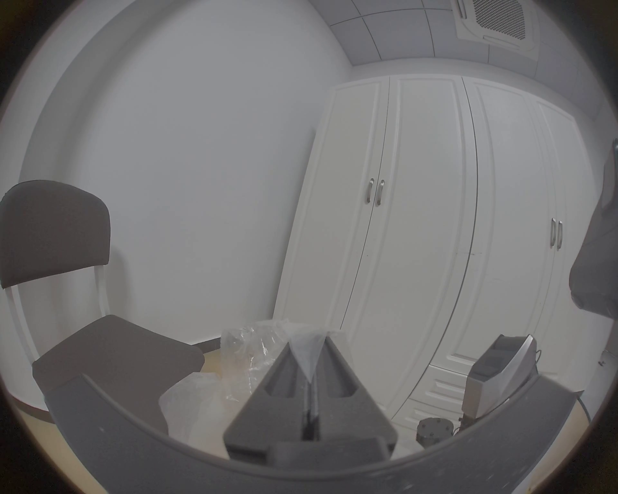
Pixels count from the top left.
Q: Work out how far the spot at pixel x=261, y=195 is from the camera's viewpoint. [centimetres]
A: 90.6 centimetres
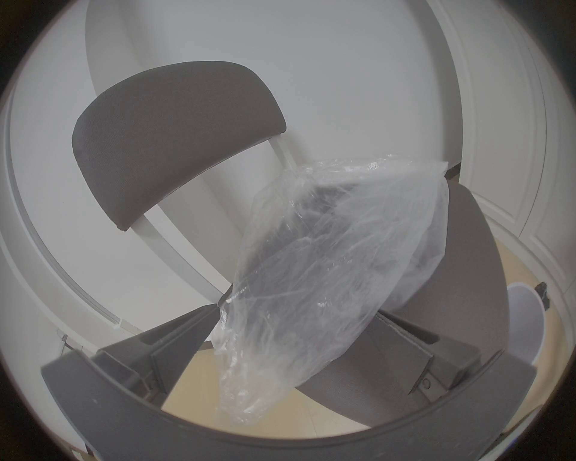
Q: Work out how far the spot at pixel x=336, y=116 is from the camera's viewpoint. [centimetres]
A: 45.4 centimetres
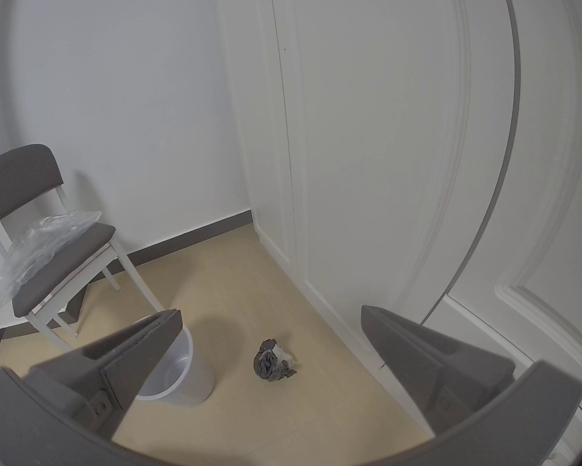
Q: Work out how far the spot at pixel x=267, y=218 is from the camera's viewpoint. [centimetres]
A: 77.4 centimetres
